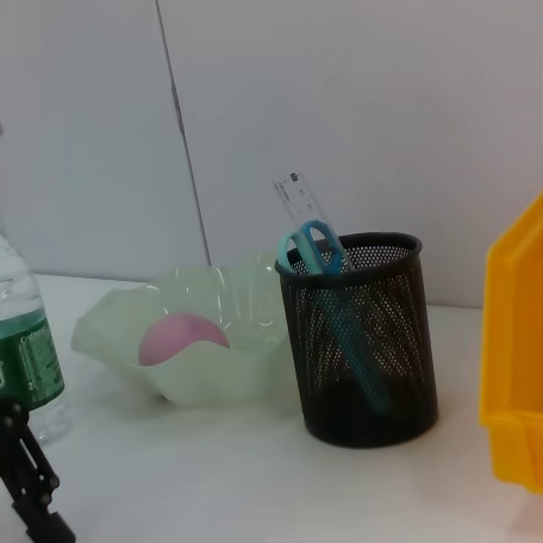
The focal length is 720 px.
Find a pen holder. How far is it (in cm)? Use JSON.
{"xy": [370, 304], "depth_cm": 38.6}
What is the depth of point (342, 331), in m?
0.396
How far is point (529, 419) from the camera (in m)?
0.293
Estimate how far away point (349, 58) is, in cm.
57.9
